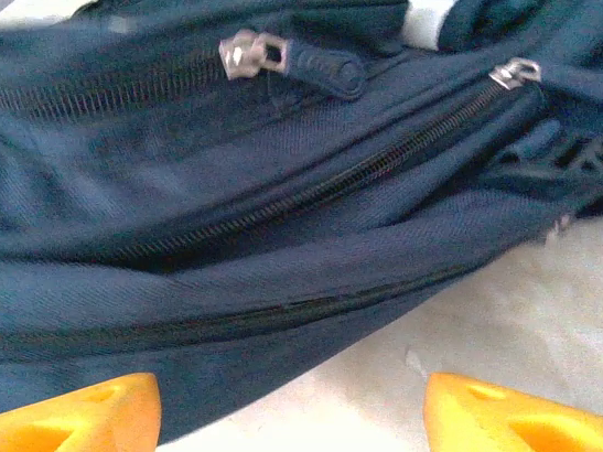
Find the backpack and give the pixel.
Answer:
[268, 239]

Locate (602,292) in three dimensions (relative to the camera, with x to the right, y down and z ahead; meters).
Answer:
(0.133, 0.029, 0.193)

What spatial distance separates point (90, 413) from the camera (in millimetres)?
70

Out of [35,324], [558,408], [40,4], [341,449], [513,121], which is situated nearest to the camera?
[558,408]

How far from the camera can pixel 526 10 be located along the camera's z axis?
0.195m

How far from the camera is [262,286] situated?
117mm

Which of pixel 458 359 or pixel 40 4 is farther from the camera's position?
pixel 40 4

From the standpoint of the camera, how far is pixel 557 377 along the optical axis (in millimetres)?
182

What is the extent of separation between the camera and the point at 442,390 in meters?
0.084

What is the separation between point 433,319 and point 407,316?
12 millimetres

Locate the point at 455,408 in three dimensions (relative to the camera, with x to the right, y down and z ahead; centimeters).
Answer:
(2.8, 3.3, 7.9)

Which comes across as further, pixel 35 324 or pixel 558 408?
pixel 35 324

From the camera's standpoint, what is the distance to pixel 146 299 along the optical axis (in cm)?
10.9

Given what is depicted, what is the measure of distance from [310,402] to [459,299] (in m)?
0.087

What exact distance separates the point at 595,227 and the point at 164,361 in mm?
201

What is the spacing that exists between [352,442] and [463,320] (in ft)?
0.249

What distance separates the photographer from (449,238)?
12.8 centimetres

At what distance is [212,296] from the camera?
113 mm
